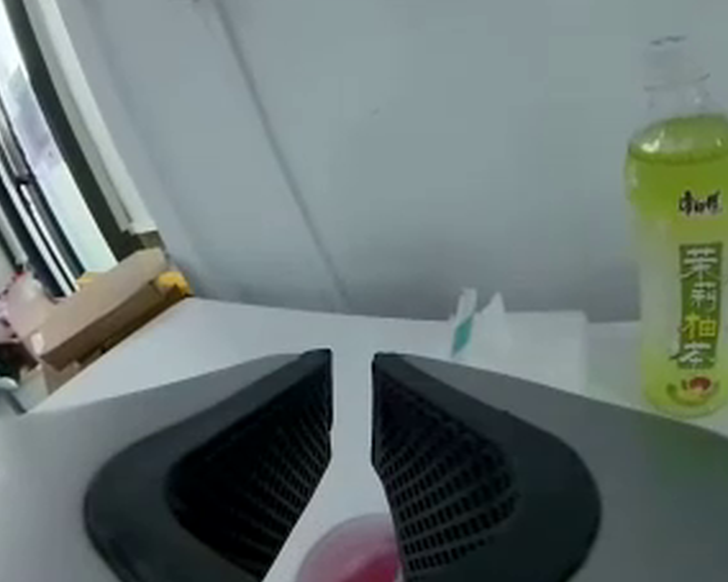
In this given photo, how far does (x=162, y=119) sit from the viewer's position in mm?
538

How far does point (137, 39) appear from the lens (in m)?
0.459

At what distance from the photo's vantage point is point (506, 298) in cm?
50.6

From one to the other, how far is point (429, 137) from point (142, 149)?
51.4 cm

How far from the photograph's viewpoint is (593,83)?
0.298 metres

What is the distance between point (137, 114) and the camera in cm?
55.1

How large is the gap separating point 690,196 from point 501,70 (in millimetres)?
255

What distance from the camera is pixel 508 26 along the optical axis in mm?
292

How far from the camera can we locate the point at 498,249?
463 mm

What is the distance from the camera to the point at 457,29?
0.312 metres

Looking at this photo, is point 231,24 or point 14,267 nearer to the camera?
point 231,24

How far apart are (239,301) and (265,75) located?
43.9 cm

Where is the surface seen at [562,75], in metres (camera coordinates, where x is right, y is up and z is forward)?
(0.194, 0.191, 0.304)

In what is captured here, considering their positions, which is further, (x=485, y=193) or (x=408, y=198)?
(x=408, y=198)

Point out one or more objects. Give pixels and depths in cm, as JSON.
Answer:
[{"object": "green drink bottle", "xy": [690, 260], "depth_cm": 15.4}]

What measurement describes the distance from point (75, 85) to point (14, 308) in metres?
2.046

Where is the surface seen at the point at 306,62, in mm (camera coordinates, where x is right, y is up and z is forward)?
(-69, 265, 397)
